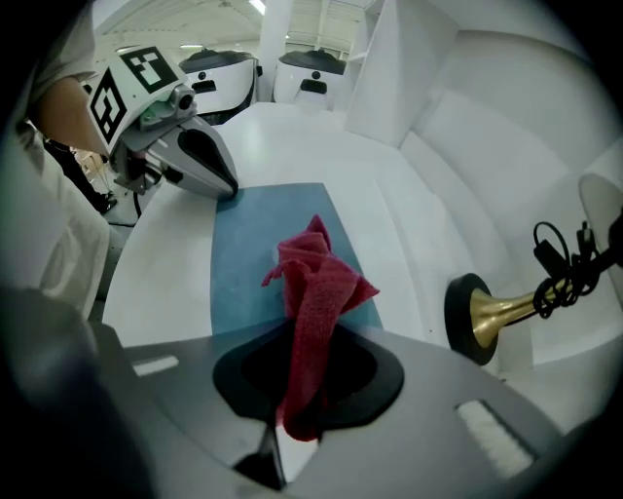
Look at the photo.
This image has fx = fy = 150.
The red cloth @ x=320, y=287 is at a depth of nine centimetres.
Seen from the camera, pixel x=276, y=242 lies at a depth of fifteen centimetres.
In the real scene, pixel x=276, y=242 and the red cloth @ x=320, y=287 are separated by eight centimetres, point to point.
From pixel x=375, y=314 to pixel x=369, y=147 it is forty-two centimetres.
The real-world distance between pixel x=304, y=202 and pixel x=430, y=187 is approximately thirty-six centimetres.
The camera's distance to pixel x=299, y=167 comes out to twenty-three centimetres.
In the real scene, pixel x=397, y=294 and pixel x=299, y=167 are separated by twenty-four centimetres, point to point.
Along the camera's viewing axis, pixel x=304, y=202 is nineteen centimetres out.
